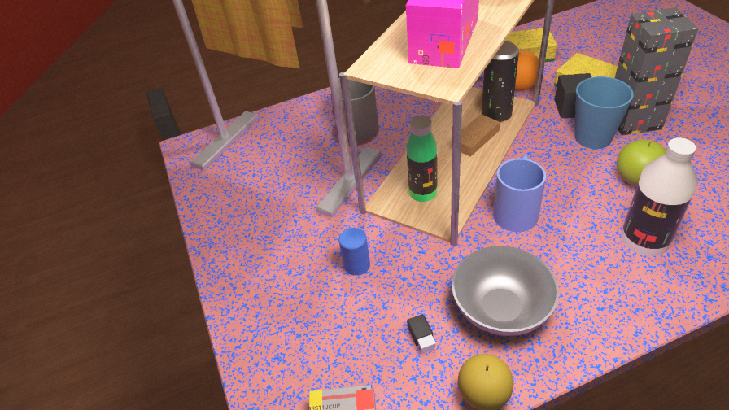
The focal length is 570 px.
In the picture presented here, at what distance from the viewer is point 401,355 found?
711 millimetres

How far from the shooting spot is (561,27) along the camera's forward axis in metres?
1.20

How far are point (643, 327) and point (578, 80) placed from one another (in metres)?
0.46

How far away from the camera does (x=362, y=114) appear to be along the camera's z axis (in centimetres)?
96.6

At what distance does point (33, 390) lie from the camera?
5.890 feet

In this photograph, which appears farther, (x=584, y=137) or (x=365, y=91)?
(x=365, y=91)

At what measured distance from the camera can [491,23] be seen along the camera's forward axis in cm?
75.7

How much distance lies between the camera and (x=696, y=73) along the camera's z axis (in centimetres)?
104.6

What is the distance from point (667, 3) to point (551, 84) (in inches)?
15.72

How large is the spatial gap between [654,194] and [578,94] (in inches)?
9.59

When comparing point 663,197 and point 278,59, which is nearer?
point 663,197

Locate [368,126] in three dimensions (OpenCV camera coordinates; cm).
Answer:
(0.8, -13.7, 99.1)

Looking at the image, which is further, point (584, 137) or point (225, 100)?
point (225, 100)

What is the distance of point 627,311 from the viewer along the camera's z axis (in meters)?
0.72

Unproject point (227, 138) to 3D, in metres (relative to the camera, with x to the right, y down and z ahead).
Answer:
(-0.248, -0.120, 1.029)

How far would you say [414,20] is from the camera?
0.66 m

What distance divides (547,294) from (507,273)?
0.06 m

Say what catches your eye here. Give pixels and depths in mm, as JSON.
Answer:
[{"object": "box", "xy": [439, 31], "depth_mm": 663}, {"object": "cylinder", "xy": [355, 251], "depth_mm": 763}, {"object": "plug", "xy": [421, 333], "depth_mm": 710}]
